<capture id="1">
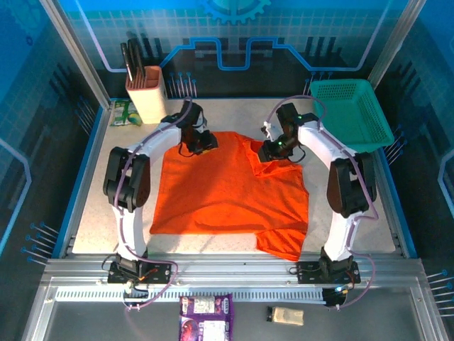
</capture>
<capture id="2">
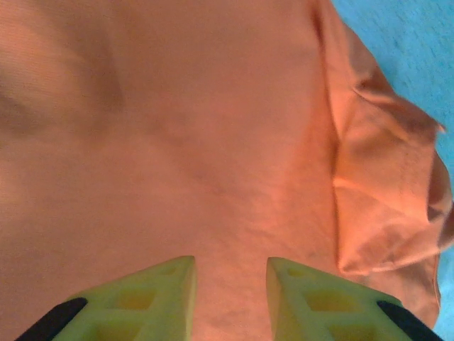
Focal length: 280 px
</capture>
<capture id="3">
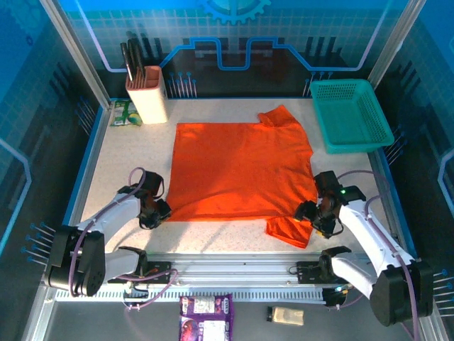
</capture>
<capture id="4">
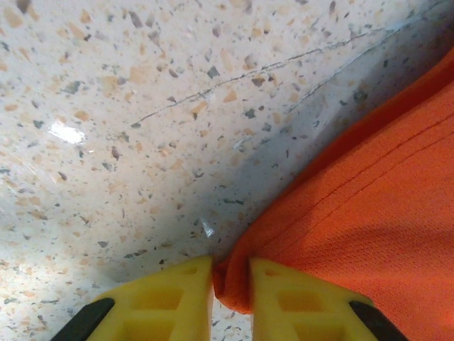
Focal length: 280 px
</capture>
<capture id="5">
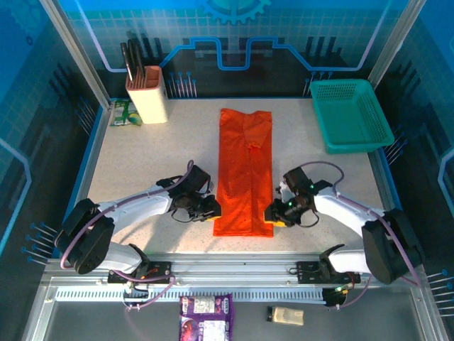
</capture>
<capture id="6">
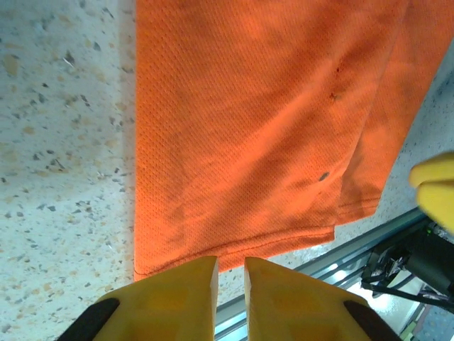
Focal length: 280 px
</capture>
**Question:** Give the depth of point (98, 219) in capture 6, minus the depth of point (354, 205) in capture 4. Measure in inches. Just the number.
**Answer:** 1.2

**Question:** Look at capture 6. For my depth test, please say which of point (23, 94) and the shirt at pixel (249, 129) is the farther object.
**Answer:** shirt at pixel (249, 129)

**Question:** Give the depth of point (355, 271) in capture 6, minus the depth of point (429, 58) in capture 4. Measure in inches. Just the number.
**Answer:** 9.9

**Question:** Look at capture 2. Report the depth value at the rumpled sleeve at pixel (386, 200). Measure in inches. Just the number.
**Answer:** 7.8

